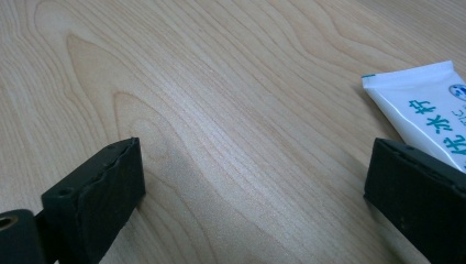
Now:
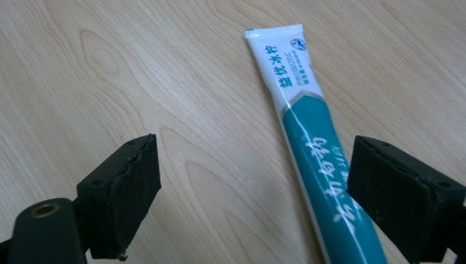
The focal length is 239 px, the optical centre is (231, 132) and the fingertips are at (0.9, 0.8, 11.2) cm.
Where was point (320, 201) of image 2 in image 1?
out of view
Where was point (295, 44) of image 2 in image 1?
[460, 94]
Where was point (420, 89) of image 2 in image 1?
out of view
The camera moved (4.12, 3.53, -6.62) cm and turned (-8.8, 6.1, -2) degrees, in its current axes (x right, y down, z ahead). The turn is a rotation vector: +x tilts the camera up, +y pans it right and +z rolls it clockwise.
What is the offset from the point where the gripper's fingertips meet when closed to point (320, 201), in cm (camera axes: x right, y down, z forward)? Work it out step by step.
Match in image 1: out of view, so can't triangulate
Depth by eye ≈ 13.1 cm
Right of the camera = (x - centre x) · depth / focal length = (320 - 231) · 13.1 / 239 = 4.9 cm
Down from the camera = (y - centre y) · depth / focal length = (201 - 132) · 13.1 / 239 = 3.8 cm
Offset = (right, down, depth) - fingertips = (4.9, 3.8, 13.1) - (0.9, 0.8, 11.2) = (4.0, 3.0, 1.9) cm
If I closed now, would that point be between the fingertips? no
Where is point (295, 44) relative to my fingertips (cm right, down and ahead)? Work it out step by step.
Match in image 1: (460, 94)
Lens distortion: small
Corrected for the turn = (460, 94) rotated by (8.8, -6.1, 2) degrees = (423, 68)
Parallax in x = 423 - 295 = 128 px
Pixels from centre = 423 - 231 = 192 px
Depth = (focal length · move right - pixels from centre · move ahead) / parallax = (239 · 4.12 - 192 · (-6.62)) / 128 = (984.68 - (-1271.04)) / 128 = 2255.72 / 128 = 17.6 cm
Right of the camera = (x - centre x) · depth / focal length = (295 - 231) · 17.6 / 239 = 4.7 cm
Down from the camera = (y - centre y) · depth / focal length = (44 - 132) · 17.6 / 239 = -6.5 cm
Offset = (right, down, depth) - fingertips = (4.7, -6.5, 17.6) - (0.9, 0.8, 11.2) = (3.8, -7.3, 6.4) cm
If I closed now, would that point be between the fingertips? no
